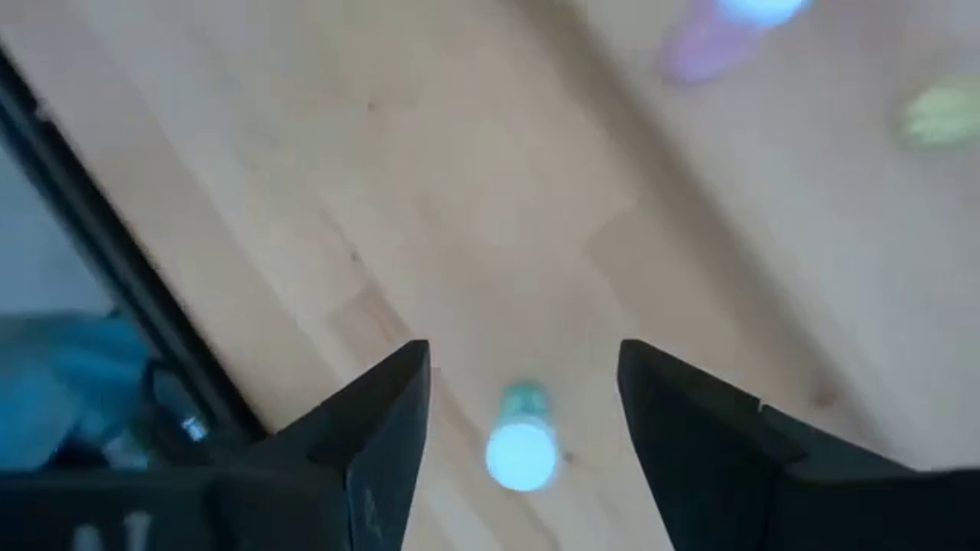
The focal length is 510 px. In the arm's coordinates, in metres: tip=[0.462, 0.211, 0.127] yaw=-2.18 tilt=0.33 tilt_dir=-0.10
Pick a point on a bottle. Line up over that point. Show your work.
Bottle: pixel (723, 28)
Spot straight below the gripper: (560, 296)
Error right in the image ≈ 0.056 m
Error up in the image ≈ 0.099 m
Image right, in the arm's axes = (cos(yaw), sin(yaw)) = (cos(-2.18), sin(-2.18)) = (-0.572, -0.820)
Image up, in the arm's axes = (-sin(yaw), cos(yaw)) = (0.820, -0.572)
Move = error right × image right + error up × image up = 0.056 × (-0.572, -0.820) + 0.099 × (0.820, -0.572) = (0.049, -0.103) m
Target = tip + move = (0.462, 0.211) + (0.049, -0.103) = (0.511, 0.108) m
Length of the move = √(0.049² + (-0.103)²) = 0.114 m
Already lined up (within 0.02 m)? 0.114 ≥ 0.02, so no
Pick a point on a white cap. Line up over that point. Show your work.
White cap: pixel (522, 444)
Spot straight below the gripper: (560, 296)
Error right in the image ≈ -0.012 m
Error up in the image ≈ -0.050 m
Image right, in the arm's axes = (cos(yaw), sin(yaw)) = (cos(-2.18), sin(-2.18)) = (-0.572, -0.820)
Image up, in the arm's axes = (-sin(yaw), cos(yaw)) = (0.820, -0.572)
Move = error right × image right + error up × image up = -0.012 × (-0.572, -0.820) + (-0.050) × (0.820, -0.572) = (-0.034, 0.038) m
Target = tip + move = (0.462, 0.211) + (-0.034, 0.038) = (0.428, 0.249) m
Length of the move = √((-0.034)² + 0.038²) = 0.051 m
Already lined up (within 0.02 m)? 0.051 ≥ 0.02, so no
